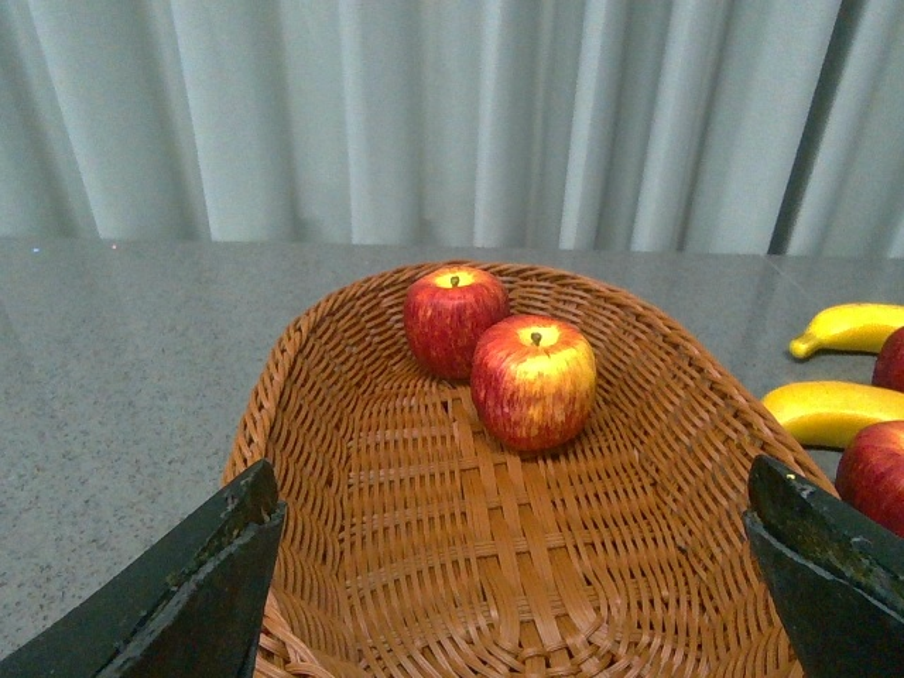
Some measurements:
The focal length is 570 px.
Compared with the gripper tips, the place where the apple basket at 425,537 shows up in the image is lower.
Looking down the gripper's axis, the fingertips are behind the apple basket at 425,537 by 10.8cm.
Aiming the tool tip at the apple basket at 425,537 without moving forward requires 2.1cm left and 14.1cm down.
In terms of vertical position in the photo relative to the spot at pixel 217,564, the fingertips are further up.
